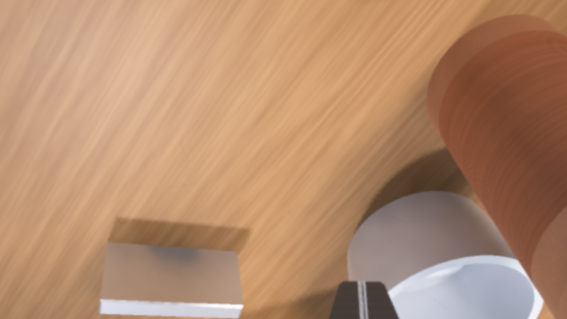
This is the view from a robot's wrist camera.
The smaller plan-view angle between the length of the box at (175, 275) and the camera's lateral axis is 15°.
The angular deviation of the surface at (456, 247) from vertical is 4°.
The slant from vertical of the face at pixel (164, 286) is 0°.
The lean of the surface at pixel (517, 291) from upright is 6°.
